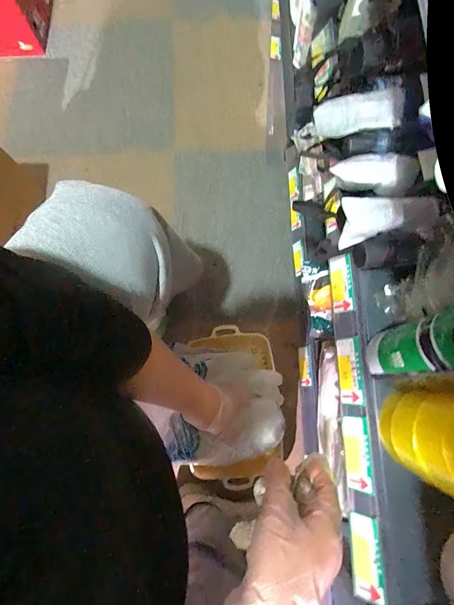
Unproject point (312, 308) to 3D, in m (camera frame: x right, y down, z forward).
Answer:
(0.172, 0.012, 0.636)

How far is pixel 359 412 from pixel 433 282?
186 millimetres

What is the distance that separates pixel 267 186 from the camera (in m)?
0.894

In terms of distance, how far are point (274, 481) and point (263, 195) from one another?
2.472 feet

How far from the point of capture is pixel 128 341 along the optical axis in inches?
13.16

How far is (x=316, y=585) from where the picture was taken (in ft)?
0.826

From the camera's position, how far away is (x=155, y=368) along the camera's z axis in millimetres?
435

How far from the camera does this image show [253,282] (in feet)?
2.751

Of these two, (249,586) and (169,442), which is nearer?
(249,586)

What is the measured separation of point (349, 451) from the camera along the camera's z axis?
0.415 metres

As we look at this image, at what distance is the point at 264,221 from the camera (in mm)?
862

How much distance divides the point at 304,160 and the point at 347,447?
1.775ft

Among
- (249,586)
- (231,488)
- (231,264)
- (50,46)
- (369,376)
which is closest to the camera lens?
(249,586)

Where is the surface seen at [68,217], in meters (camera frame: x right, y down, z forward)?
(-0.156, -0.083, 0.312)

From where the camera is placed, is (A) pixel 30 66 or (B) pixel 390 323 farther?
(A) pixel 30 66

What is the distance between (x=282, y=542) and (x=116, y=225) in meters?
0.333

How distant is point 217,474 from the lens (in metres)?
0.636

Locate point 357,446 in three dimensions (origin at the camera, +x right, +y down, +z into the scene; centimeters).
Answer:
(16.8, 18.6, 40.8)

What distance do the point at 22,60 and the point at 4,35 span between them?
0.075 metres

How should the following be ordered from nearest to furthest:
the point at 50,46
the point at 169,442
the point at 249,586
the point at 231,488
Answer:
the point at 249,586 → the point at 169,442 → the point at 231,488 → the point at 50,46

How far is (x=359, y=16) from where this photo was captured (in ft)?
1.510

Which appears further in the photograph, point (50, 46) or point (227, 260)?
point (50, 46)

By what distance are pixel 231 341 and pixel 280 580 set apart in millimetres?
466
